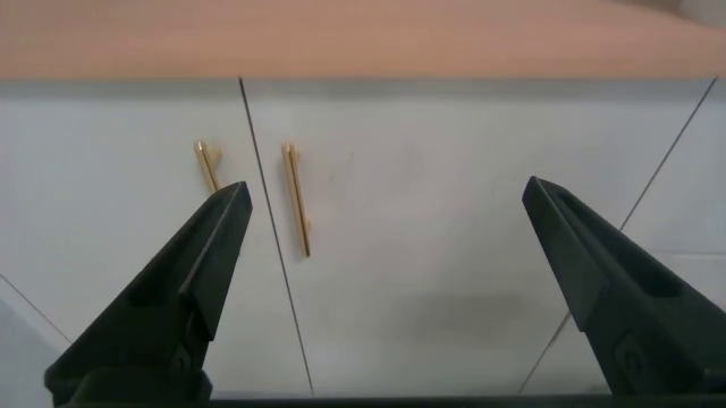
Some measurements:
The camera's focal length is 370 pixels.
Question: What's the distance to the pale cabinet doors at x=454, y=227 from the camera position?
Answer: The depth is 39.6 cm.

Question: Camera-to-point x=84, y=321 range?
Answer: Somewhere near 54.3 cm.

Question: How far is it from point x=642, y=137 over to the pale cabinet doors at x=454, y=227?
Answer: Around 18.4 cm.

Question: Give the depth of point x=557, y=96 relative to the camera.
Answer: Approximately 28.6 cm.

